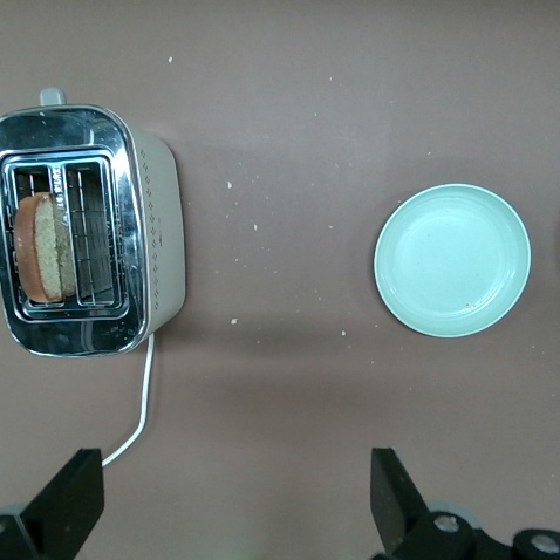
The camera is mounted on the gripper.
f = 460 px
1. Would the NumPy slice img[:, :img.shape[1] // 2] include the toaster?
yes
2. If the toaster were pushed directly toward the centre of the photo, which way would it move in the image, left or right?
right
